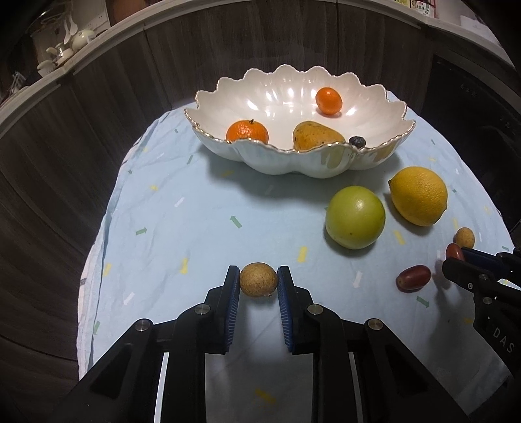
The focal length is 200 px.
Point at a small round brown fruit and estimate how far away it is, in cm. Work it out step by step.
Position in the image: (257, 278)
Edges: (258, 262), (258, 297)
Apparent size = 297 - 262 = 35 px
True size ≈ 2.1 cm
Depth = focal length · true size / apparent size = 200 · 2.1 / 35 = 12.0 cm
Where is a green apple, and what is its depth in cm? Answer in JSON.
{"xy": [355, 215], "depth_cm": 12.7}
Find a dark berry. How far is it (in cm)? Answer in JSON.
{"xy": [357, 141], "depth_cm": 21.0}
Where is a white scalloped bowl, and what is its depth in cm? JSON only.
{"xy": [279, 99], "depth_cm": 29.7}
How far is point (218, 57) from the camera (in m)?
0.457
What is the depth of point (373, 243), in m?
0.152
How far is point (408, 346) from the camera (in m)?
0.096
